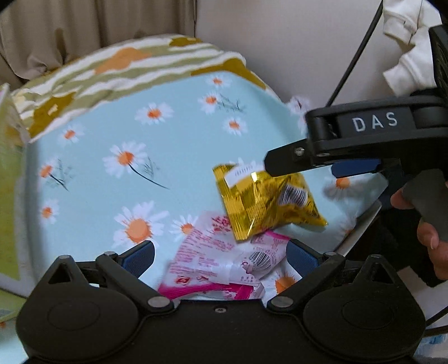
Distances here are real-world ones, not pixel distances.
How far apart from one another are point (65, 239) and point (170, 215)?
0.12 m

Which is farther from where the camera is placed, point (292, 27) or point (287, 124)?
point (292, 27)

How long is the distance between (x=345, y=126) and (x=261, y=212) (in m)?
0.11

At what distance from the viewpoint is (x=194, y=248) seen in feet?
0.53

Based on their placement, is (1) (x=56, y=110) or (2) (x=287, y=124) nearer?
(2) (x=287, y=124)

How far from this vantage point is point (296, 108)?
31.31 inches

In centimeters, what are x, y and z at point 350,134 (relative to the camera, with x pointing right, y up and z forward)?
(5.2, 2.4, 7.0)

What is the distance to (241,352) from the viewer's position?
0.04m

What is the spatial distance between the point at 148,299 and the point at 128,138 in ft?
0.81

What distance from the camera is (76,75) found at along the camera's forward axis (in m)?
0.67

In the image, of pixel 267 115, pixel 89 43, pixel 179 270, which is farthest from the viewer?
pixel 89 43

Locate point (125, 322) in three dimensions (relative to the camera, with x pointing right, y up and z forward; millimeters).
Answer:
(-28, -37, 47)

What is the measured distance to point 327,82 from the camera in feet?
2.15

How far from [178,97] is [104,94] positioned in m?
0.47

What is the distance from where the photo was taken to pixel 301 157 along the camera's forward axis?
106 mm

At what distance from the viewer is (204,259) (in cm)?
15.4

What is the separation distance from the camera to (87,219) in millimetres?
191

